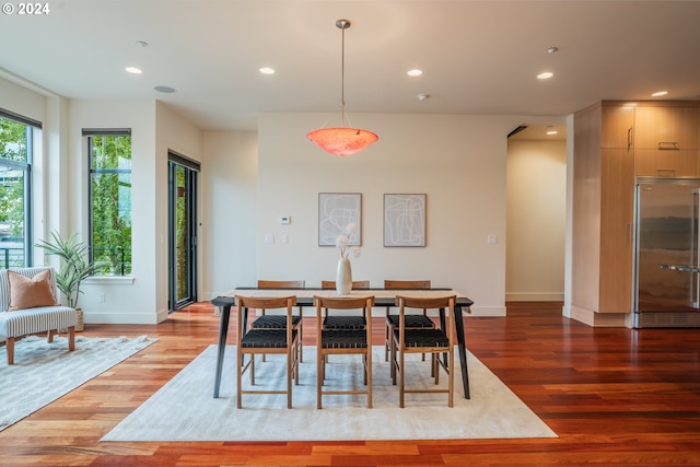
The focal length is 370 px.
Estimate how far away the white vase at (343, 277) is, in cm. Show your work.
Opposite edges: (343, 256), (344, 294)
Physical size ≈ 30.7 cm
Size in pixels = √((344 - 343)² + (294 - 256)²) = 38 px
Depth = focal length · physical size / size in pixels = 370 · 30.7 / 38 = 298.9 cm
